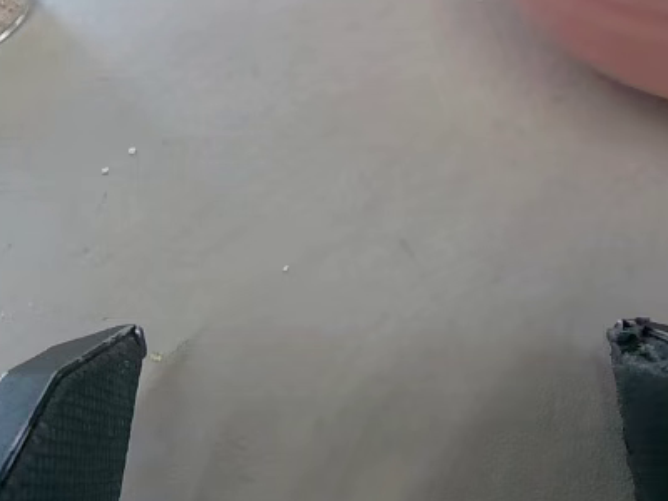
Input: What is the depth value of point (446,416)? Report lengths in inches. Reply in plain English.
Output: Looks like 4.0 inches.
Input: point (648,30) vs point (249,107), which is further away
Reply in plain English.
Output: That would be point (249,107).
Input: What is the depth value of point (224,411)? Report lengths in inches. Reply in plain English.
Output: 4.3 inches, roughly.
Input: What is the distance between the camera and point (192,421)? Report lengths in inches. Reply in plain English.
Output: Close to 4.2 inches.
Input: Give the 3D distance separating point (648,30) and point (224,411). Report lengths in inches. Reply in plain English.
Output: Best guess: 3.9 inches.
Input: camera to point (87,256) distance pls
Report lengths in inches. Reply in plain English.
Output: 5.4 inches.
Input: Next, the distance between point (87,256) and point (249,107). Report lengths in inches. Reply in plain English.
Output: approx 2.1 inches
